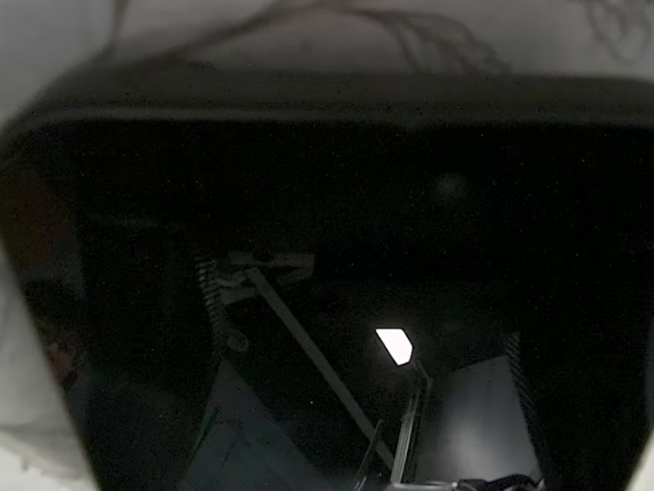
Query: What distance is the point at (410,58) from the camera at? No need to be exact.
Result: 6 cm.
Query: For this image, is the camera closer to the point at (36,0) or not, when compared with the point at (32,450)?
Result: Yes.
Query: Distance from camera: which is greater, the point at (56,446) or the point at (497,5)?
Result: The point at (56,446).
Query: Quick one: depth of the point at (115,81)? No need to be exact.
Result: 6 cm.
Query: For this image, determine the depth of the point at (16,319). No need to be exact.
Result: 7 cm.
